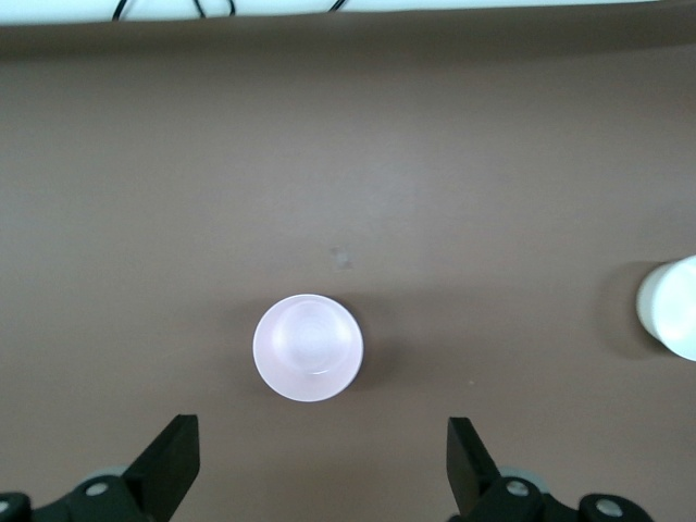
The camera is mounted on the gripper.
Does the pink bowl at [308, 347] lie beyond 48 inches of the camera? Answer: No
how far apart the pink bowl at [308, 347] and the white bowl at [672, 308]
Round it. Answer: ~16 inches
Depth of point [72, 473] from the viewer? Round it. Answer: ~20 inches
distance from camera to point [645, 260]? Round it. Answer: ~19 inches
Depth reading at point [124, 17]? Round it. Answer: ~19 inches
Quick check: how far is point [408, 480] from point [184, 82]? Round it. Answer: ~21 inches
